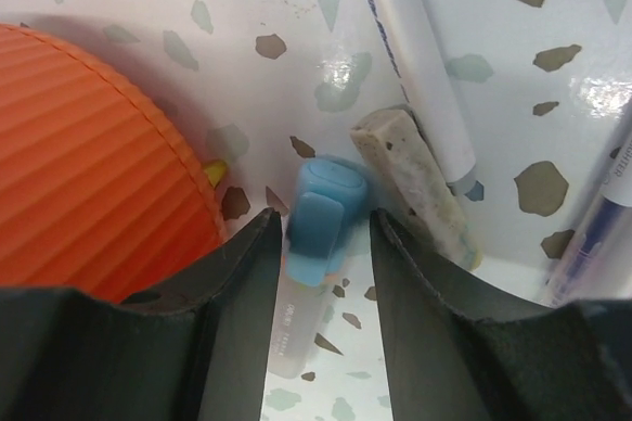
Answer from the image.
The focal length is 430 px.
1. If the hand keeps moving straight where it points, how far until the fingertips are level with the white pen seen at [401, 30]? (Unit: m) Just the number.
0.015
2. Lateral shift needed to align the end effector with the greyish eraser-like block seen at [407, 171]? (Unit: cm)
right 2.3
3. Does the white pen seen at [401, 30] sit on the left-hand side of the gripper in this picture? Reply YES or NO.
NO
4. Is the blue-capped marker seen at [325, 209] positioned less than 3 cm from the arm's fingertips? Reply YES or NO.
YES
